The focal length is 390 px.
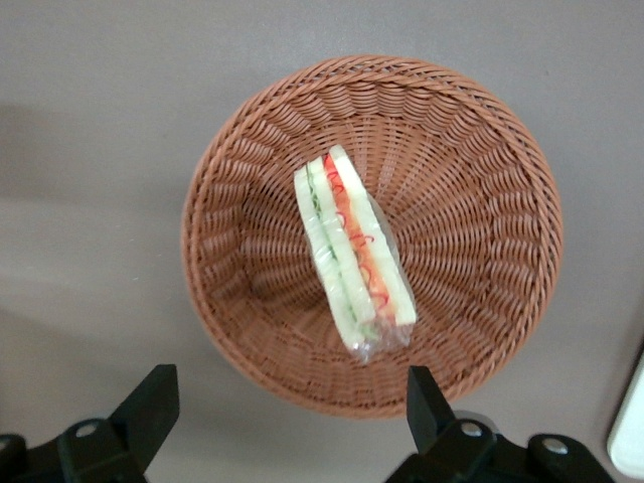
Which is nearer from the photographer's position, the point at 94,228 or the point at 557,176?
the point at 557,176

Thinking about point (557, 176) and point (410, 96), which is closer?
point (410, 96)

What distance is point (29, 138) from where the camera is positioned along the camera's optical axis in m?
0.344

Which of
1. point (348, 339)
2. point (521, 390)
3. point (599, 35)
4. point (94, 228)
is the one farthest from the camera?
point (521, 390)

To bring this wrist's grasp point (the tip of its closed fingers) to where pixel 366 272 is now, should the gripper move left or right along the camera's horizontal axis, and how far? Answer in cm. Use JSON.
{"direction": "right", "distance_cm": 3.9}

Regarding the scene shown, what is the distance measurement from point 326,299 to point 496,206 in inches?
6.54

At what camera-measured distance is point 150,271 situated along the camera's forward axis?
0.374 m

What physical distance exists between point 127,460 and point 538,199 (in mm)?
289

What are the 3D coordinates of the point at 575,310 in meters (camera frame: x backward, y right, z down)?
(-0.366, 0.236, 0.060)

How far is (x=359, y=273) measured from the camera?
0.250m

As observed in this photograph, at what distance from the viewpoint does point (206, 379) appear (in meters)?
0.405

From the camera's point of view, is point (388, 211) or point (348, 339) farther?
point (388, 211)

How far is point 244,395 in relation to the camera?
0.409 m

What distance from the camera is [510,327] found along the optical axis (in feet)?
1.041

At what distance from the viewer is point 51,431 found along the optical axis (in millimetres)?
431

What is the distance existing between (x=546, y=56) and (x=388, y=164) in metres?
0.150

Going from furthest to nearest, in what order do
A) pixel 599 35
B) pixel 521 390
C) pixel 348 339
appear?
1. pixel 521 390
2. pixel 599 35
3. pixel 348 339

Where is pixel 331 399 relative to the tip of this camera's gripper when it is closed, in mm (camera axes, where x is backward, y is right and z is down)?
(-183, 18, 84)

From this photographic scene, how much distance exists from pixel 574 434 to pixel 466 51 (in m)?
0.391

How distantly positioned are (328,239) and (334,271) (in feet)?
0.078

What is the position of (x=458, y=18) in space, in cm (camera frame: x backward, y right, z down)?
(-30.5, 10.5, -17.9)

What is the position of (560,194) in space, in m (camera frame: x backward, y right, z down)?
(-0.338, 0.206, -0.045)

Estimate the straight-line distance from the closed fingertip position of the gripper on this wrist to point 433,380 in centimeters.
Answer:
5.8

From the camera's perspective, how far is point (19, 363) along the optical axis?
16.09 inches

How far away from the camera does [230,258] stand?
0.343 m

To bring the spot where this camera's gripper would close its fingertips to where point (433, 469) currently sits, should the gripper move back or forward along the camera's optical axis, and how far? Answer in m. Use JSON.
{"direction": "back", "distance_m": 0.081}

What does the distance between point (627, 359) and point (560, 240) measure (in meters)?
0.187
